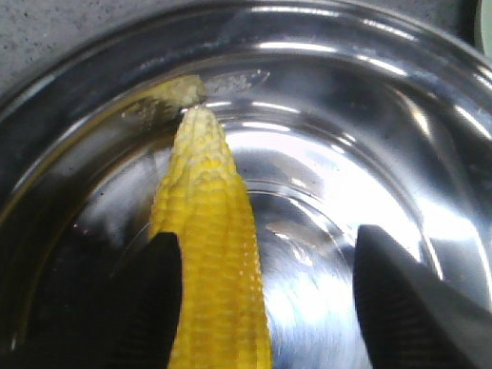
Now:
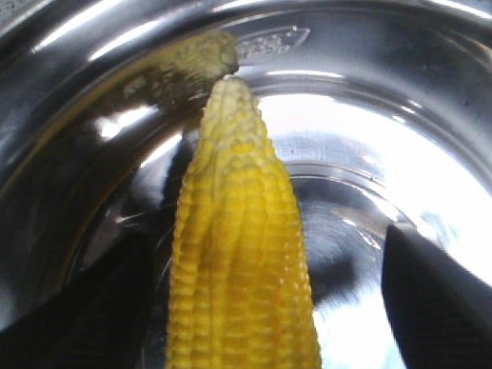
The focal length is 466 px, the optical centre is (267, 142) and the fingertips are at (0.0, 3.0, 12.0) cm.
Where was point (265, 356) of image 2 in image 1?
[227, 333]
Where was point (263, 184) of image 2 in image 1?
[227, 194]
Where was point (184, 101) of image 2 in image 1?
[158, 124]
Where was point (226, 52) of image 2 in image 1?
[201, 87]
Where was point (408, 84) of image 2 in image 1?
[341, 118]
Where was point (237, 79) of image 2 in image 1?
[205, 108]
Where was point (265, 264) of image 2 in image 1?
[228, 259]
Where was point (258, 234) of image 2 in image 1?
[223, 234]
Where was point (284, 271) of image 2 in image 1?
[243, 265]
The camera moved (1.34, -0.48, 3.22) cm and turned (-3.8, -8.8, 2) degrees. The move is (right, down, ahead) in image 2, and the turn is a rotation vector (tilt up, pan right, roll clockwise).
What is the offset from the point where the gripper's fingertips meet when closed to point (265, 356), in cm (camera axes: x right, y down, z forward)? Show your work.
Match in image 1: (227, 333)
Lens distortion: small
Corrected for the turn = (227, 333) rotated by (3.8, 8.8, -2) degrees = (305, 298)
Parallax in y = 298 - 356 = -58 px
Pixels from centre = 298 - 142 = 156 px
Depth = (focal length * move down - pixels from centre * move ahead) / parallax = (466 * (-0.48) - 156 * 3.22) / (-58) = (-223.68 - 502.32) / (-58) = -726 / (-58) = 12.5 cm
Right of the camera = (x - centre x) * depth / focal length = (265 - 267) * 12.5 / 466 = -0.1 cm
Down from the camera = (y - centre y) * depth / focal length = (356 - 142) * 12.5 / 466 = 5.7 cm
Offset = (right, down, depth) - fingertips = (-0.1, 5.7, 12.5) - (0.0, 3.0, 12.0) = (-0.1, 2.7, 0.5) cm
Between the fingers? no
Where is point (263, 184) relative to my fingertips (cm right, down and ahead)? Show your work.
Match in image 1: (227, 194)
Lens distortion: small
Corrected for the turn = (227, 194) rotated by (3.8, 8.8, -2) degrees = (300, 163)
Parallax in x = 300 - 263 = 37 px
Pixels from centre = 300 - 267 = 33 px
Depth = (focal length * move right - pixels from centre * move ahead) / parallax = (466 * 1.34 - 33 * 3.22) / 37 = (624.44 - 106.26) / 37 = 518.18 / 37 = 14.0 cm
Right of the camera = (x - centre x) * depth / focal length = (263 - 267) * 14.0 / 466 = -0.1 cm
Down from the camera = (y - centre y) * depth / focal length = (184 - 142) * 14.0 / 466 = 1.3 cm
Offset = (right, down, depth) - fingertips = (-0.1, 1.3, 14.0) - (0.0, 3.0, 12.0) = (-0.1, -1.7, 2.0) cm
Between the fingers? no
